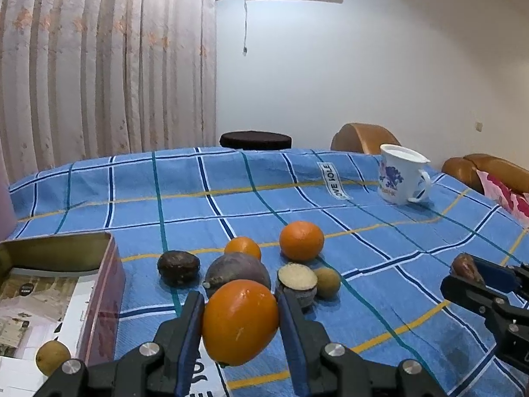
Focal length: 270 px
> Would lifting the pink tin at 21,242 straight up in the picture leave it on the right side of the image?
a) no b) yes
a)
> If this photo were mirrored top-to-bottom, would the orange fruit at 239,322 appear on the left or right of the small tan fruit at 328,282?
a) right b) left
b)
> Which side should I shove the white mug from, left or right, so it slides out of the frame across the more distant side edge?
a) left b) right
b)
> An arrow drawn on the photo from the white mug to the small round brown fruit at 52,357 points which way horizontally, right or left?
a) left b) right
a)
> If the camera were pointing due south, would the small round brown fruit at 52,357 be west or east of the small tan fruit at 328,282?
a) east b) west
a)
